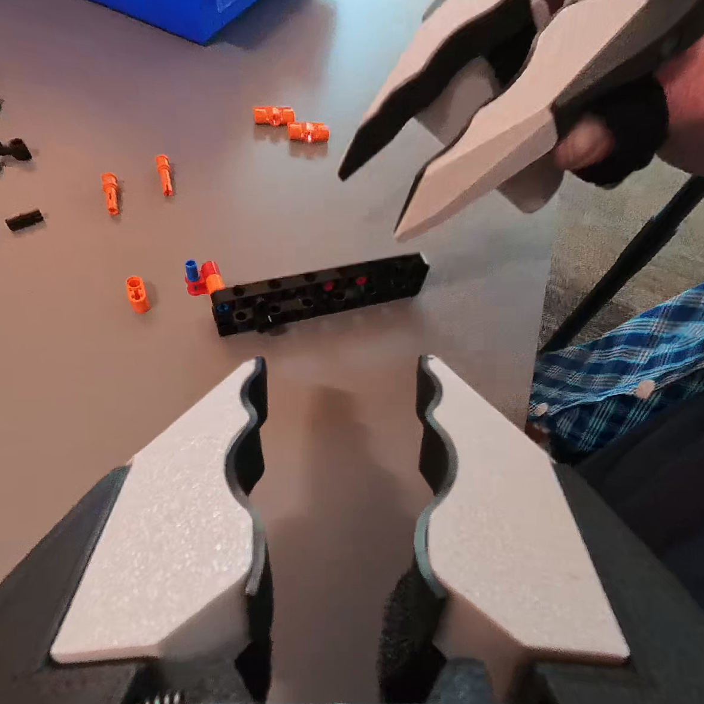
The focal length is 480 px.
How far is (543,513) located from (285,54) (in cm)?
37.8

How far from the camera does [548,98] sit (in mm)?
172

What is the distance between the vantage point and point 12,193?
25.5cm

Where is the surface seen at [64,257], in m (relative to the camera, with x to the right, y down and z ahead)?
(-0.138, -0.043, 0.237)

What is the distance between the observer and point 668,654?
57mm

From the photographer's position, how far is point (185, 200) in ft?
0.889

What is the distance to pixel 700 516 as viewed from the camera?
167 mm

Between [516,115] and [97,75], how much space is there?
27.3 centimetres

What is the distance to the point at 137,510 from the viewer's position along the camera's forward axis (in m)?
0.078

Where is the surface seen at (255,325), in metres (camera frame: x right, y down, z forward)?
(-0.044, -0.010, 0.224)

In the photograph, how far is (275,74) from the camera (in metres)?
0.352

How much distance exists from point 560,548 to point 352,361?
0.161 m

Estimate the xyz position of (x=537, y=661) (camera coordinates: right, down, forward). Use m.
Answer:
(0.024, 0.039, 0.057)

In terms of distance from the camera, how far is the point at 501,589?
0.215 feet

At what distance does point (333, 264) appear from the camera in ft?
0.857
